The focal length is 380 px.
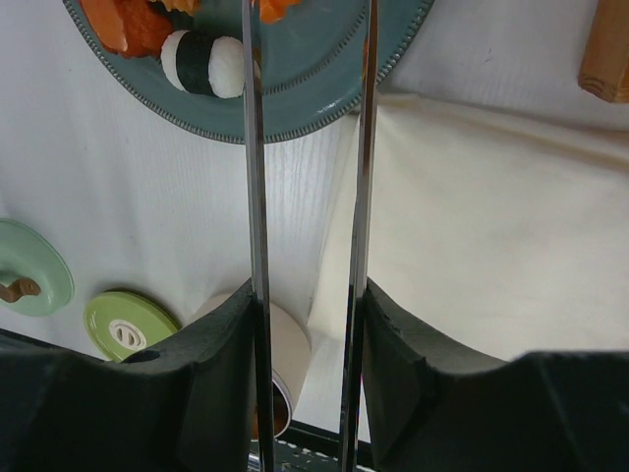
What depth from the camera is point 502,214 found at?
217 millimetres

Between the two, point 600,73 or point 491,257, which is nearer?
point 600,73

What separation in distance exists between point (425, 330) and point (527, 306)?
0.623 feet

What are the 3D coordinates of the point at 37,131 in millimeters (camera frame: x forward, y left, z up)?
(304, 222, 85)

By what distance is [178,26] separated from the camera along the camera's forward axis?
217 mm

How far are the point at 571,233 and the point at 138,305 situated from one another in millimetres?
347

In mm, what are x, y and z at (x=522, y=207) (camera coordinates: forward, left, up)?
(211, -115, 16)

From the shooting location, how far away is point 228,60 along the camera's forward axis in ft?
0.663

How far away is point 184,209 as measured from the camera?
304 millimetres

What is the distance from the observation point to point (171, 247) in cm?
32.8

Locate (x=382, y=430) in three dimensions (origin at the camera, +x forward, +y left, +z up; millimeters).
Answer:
(85, -15, -43)

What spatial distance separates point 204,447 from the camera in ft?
0.221

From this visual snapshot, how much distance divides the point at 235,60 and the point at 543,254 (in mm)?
205

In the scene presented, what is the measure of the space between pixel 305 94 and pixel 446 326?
184 mm

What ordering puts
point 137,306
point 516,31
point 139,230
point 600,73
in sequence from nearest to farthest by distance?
point 600,73, point 516,31, point 139,230, point 137,306

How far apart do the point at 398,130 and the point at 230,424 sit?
6.78 inches

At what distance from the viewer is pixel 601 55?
166mm

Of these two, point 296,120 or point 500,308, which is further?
point 500,308

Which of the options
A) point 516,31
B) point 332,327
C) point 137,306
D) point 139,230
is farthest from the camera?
point 137,306

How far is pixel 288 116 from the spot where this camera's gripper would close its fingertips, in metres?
0.116

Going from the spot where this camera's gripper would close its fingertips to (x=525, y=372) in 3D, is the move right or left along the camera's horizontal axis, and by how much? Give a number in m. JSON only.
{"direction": "right", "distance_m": 0.021}

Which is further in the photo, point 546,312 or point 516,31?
point 546,312

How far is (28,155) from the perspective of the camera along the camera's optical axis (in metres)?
0.320

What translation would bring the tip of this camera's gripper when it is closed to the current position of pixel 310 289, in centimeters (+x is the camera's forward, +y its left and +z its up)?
(16.0, 0.2, -2.5)

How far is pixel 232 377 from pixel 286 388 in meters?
0.218

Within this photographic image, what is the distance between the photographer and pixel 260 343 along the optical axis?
117 millimetres

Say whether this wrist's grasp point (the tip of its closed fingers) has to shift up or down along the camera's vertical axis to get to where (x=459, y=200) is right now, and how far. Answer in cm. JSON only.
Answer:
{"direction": "up", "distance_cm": 3.8}
